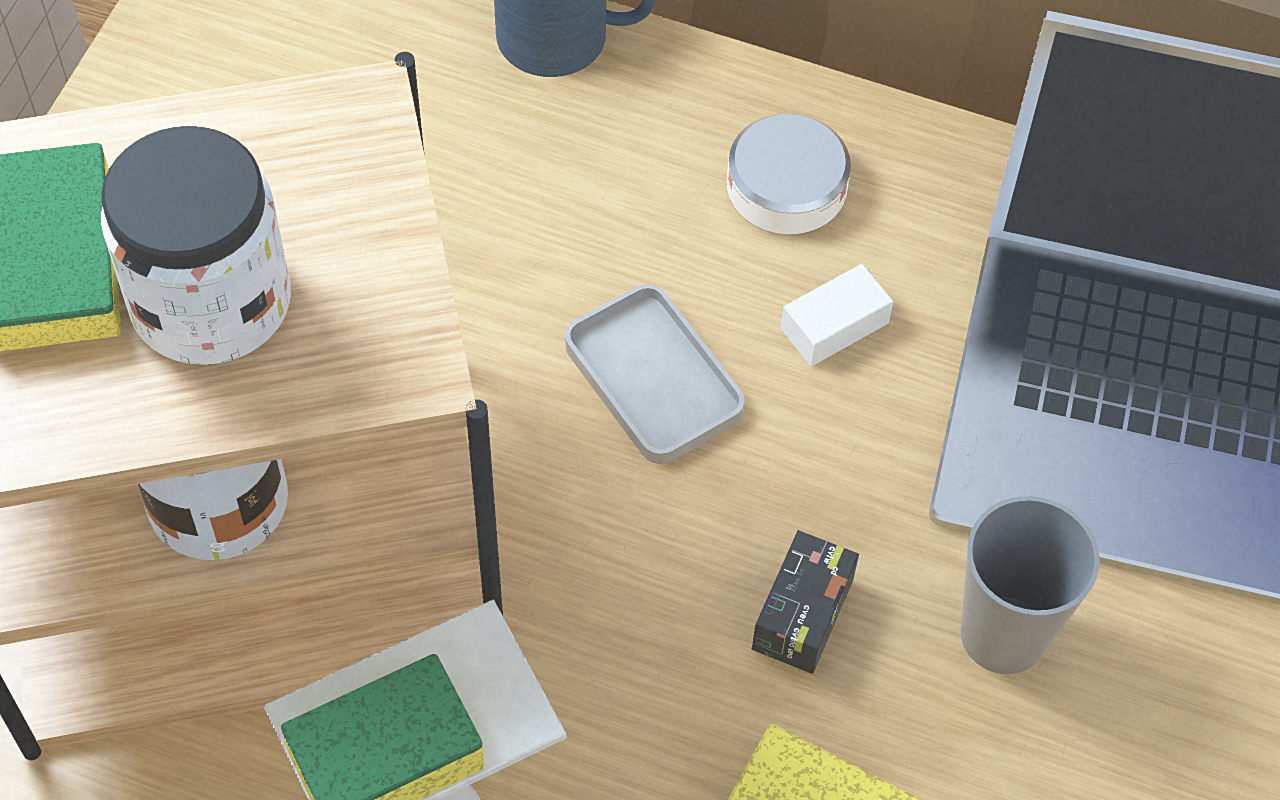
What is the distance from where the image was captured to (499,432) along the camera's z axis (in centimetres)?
154.3

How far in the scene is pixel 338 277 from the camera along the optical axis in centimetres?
121.9

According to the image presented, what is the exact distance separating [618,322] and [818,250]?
152mm

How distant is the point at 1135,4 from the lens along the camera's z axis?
1.621 m

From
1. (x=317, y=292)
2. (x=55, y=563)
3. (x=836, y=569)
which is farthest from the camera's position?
(x=836, y=569)

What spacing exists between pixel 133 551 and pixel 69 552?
0.036 m

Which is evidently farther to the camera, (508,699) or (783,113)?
(783,113)

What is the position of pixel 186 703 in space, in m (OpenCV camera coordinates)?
(-0.278, 0.186, 1.425)

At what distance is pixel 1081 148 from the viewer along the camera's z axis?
1527 mm

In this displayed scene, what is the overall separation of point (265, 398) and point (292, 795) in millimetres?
335

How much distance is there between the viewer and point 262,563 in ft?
4.279

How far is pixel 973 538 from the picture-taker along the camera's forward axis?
1383mm

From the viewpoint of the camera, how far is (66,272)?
1.183m

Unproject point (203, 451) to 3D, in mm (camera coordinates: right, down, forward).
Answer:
(-219, 26, 1165)

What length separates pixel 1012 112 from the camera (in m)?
1.766

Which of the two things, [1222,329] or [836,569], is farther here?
[1222,329]

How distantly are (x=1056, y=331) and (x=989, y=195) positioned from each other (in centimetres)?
12.5
